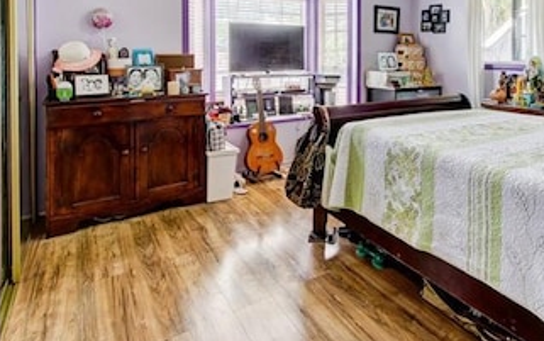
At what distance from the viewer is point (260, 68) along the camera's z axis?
184 inches

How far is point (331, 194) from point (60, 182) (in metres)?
1.80

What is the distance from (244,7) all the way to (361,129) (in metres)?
2.91

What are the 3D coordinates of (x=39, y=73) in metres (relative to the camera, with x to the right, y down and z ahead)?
(-1.65, -0.72, 3.34)

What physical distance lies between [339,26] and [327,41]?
23 cm

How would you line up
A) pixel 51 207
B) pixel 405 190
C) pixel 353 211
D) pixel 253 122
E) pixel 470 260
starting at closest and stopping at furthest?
1. pixel 470 260
2. pixel 405 190
3. pixel 353 211
4. pixel 51 207
5. pixel 253 122

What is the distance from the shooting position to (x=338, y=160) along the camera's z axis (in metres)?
2.38

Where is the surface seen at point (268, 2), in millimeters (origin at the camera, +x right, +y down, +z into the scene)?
(-18, -1886, 4733)

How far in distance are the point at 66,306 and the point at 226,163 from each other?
1.65 meters

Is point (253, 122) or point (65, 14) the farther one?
point (253, 122)

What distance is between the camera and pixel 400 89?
4606 mm

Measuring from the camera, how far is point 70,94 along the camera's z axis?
3.06 metres

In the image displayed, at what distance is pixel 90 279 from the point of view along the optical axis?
2517 mm

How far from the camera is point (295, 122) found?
4.73 metres

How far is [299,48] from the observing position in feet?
15.9

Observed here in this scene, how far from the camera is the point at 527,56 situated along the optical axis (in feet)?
12.6

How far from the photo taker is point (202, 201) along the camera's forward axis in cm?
365

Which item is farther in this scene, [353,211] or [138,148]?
[138,148]

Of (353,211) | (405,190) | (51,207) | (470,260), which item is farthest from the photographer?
(51,207)

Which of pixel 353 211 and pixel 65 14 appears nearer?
pixel 353 211

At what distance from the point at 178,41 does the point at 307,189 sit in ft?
6.34

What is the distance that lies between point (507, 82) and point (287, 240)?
2778 millimetres

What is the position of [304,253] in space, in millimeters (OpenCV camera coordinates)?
(212, 479, 2675)
